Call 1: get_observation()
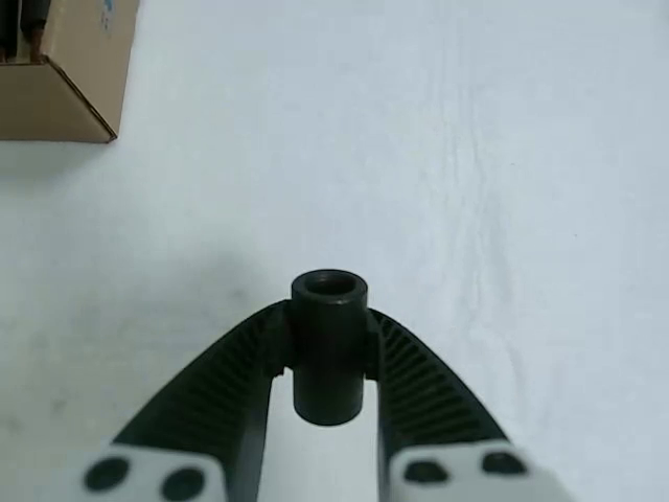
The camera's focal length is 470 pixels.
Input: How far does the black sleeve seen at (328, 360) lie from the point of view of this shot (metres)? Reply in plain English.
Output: Relative to the camera, the black sleeve seen at (328, 360) sits at a depth of 0.124 meters.
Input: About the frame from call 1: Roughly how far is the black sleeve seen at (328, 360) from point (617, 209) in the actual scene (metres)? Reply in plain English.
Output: As the crow flies, the black sleeve seen at (328, 360) to point (617, 209) is 0.145 meters.
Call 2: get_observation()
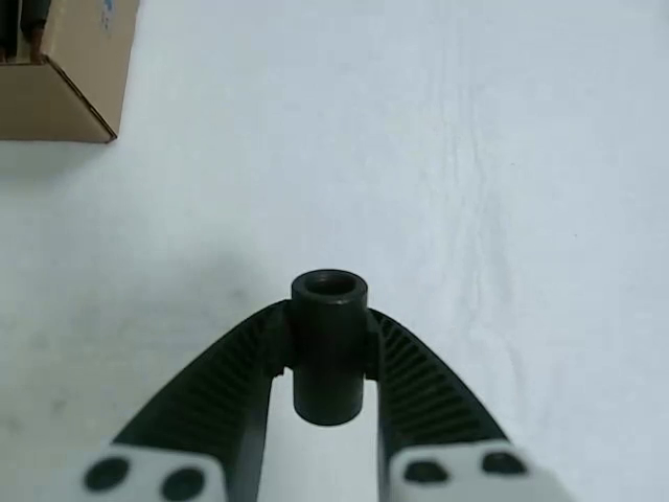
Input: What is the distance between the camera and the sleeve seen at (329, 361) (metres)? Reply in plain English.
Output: In this image, the depth of the sleeve seen at (329, 361) is roughly 0.124 meters.
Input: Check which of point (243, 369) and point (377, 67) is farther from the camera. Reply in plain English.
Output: Of point (243, 369) and point (377, 67), the one farther from the camera is point (377, 67).
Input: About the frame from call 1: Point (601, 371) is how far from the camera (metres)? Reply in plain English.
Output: In camera coordinates, point (601, 371) has a depth of 0.177 meters.
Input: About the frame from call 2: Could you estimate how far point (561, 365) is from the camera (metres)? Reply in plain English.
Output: The scene depth at point (561, 365) is 0.177 meters.
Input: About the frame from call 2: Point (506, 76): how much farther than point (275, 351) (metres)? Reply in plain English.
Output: Along the viewing axis, point (506, 76) lies beyond point (275, 351) by 0.096 meters.
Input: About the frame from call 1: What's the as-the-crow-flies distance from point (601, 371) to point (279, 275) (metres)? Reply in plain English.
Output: The actual distance between point (601, 371) and point (279, 275) is close to 0.127 meters.
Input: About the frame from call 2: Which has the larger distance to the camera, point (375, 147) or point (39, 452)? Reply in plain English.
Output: Measured from the camera, the farther of point (375, 147) and point (39, 452) is point (375, 147).
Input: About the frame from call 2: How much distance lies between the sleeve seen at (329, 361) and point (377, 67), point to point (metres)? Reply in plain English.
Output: The straight-line distance between the sleeve seen at (329, 361) and point (377, 67) is 0.147 meters.
